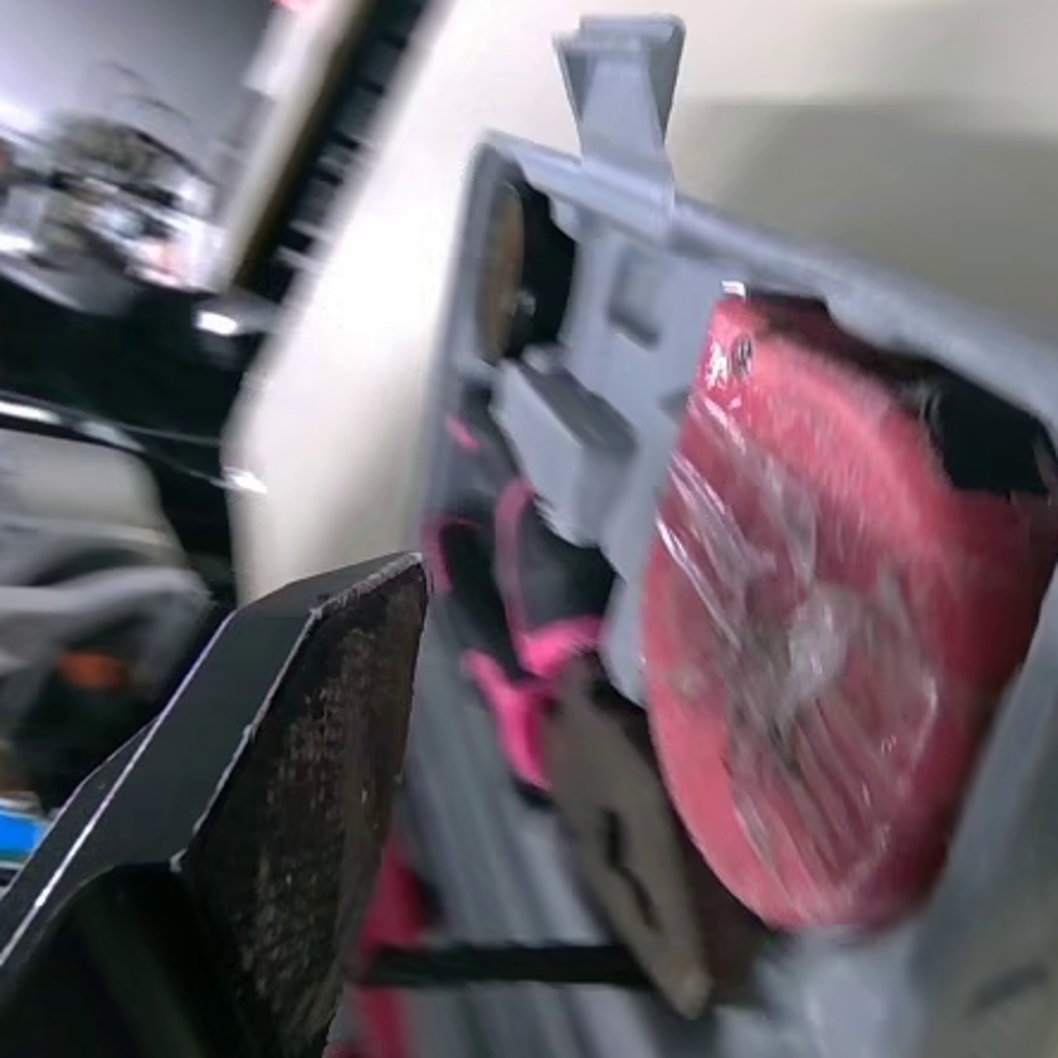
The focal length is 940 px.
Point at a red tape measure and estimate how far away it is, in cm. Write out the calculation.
Position in the image: (839, 642)
Endpoints: (755, 911), (896, 391)
Span in the image = sqrt((896 - 755)**2 + (911 - 391)**2) = 539 px
Real span ~ 5.3 cm
Distance from the camera = focal length * real span / span in the image = 940 * 5.3 / 539 = 9.2 cm
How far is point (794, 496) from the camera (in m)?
0.095
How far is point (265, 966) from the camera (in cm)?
6.2
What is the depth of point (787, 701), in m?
0.092
